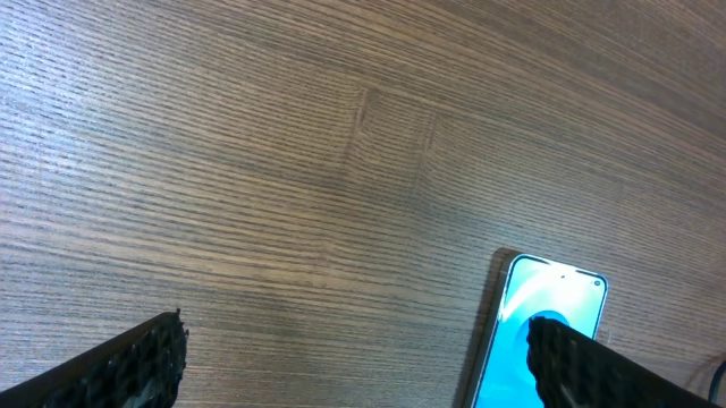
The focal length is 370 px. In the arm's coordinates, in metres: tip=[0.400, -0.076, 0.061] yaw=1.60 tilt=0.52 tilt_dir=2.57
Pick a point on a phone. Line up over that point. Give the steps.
Phone: at (546, 288)
Where the gripper would land: (311, 273)
Offset right in the picture ≈ 0.127 m
Offset up in the picture ≈ -0.015 m
Picture right, in the arm's axes = (cos(yaw), sin(yaw)) = (cos(1.60), sin(1.60)) = (-0.029, 1.000)
Picture up, in the arm's axes = (-sin(yaw), cos(yaw)) = (-1.000, -0.029)
Move = offset right × picture right + offset up × picture up = 0.127 × (-0.029, 1.000) + (-0.015) × (-1.000, -0.029) = (0.011, 0.127) m
Target = tip + move = (0.400, -0.076) + (0.011, 0.127) = (0.411, 0.051) m
Distance to move = √(0.011² + 0.127²) = 0.127 m
Lined up before moving (within 0.02 m)? 0.127 ≥ 0.02, so no
